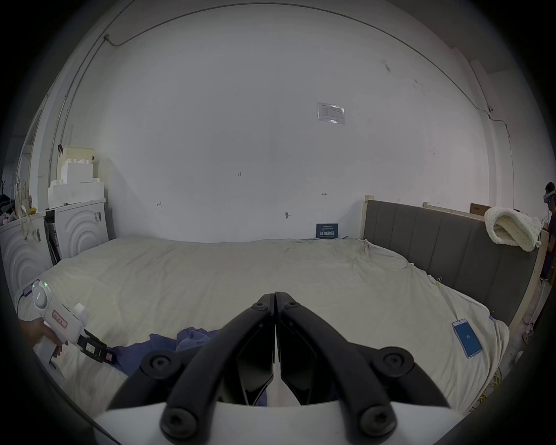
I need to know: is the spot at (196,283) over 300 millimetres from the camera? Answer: Yes
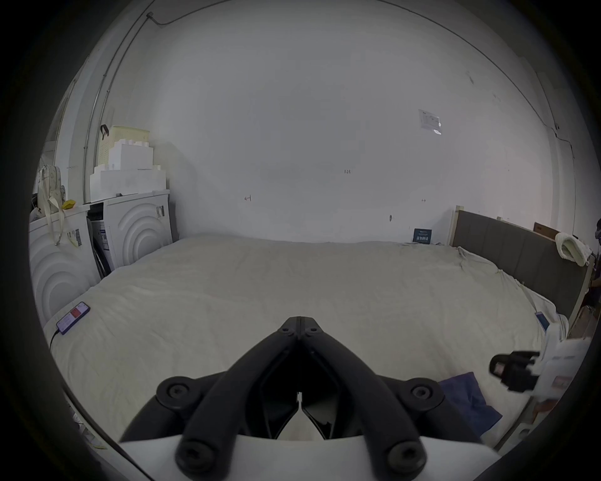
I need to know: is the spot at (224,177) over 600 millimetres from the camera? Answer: Yes
